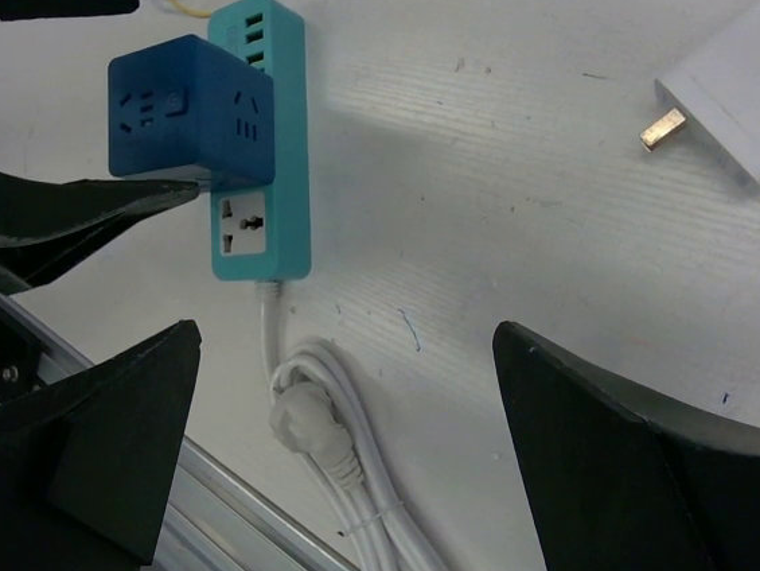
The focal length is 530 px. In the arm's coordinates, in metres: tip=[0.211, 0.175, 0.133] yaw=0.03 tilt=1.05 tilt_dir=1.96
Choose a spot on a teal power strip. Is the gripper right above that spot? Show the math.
Teal power strip: at (254, 28)
Going straight down, the gripper lands at: (484, 321)
Gap right in the image ≈ -0.112 m
Gap up in the image ≈ 0.159 m
Image right, in the arm's axes = (cos(yaw), sin(yaw)) = (cos(0.03), sin(0.03)) = (1.000, 0.030)
Image up, in the arm's axes = (-sin(yaw), cos(yaw)) = (-0.030, 1.000)
Move = gap right × image right + gap up × image up = -0.112 × (1.000, 0.030) + 0.159 × (-0.030, 1.000) = (-0.117, 0.156) m
Goal = tip + move = (0.211, 0.175) + (-0.117, 0.156) = (0.094, 0.331) m
Distance to move = √((-0.117)² + 0.156²) = 0.195 m
Lined up (within 0.02 m)? 0.195 ≥ 0.02, so no
